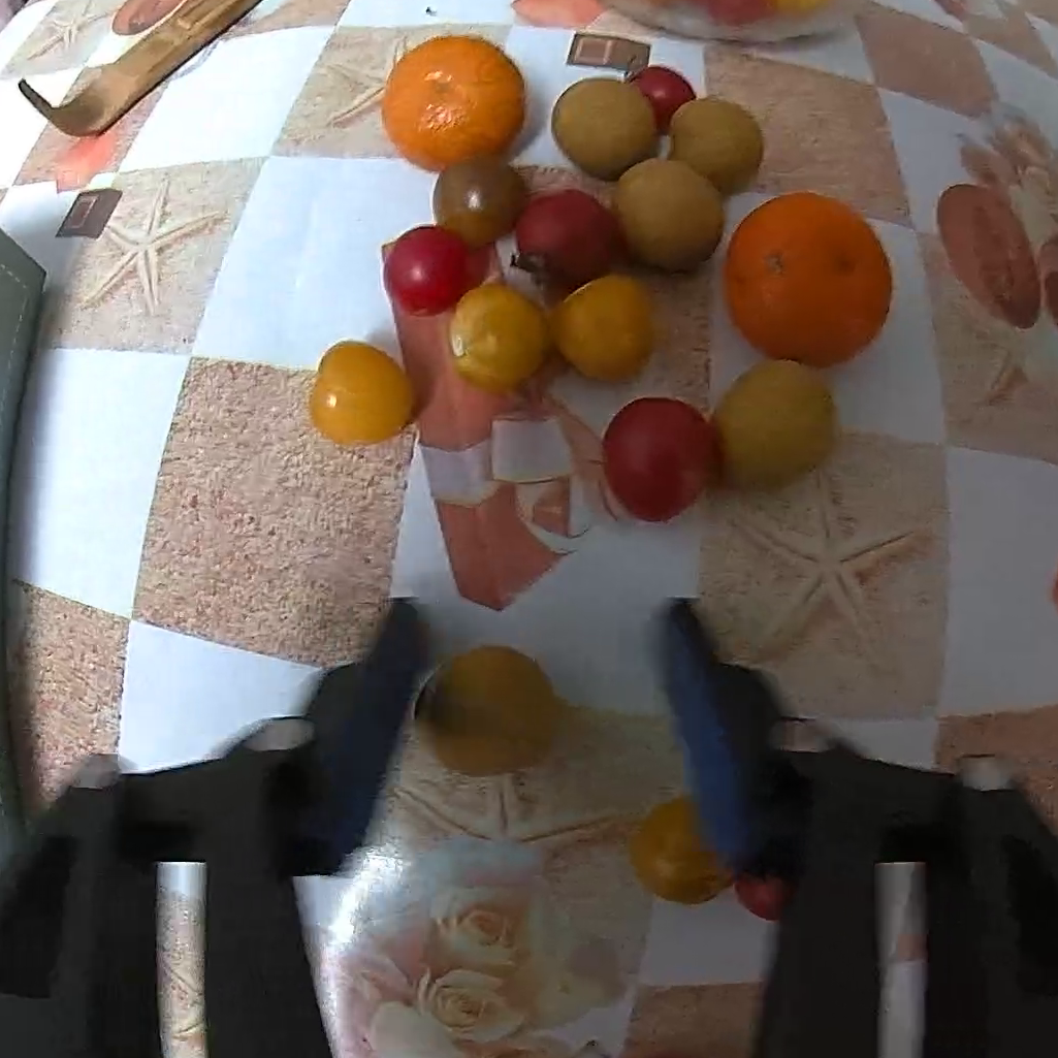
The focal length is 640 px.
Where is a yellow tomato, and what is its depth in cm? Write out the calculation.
Position in the image: (359, 394)
Edges: (311, 392), (412, 392)
Span in pixels = 412 - 311 = 101 px
Physical span ≈ 2.1 cm
Depth = focal length × physical span / span in pixels = 640 × 2.1 / 101 = 13.3 cm
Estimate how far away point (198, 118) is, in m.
0.17
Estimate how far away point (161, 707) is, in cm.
11.9
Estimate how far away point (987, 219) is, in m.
0.16
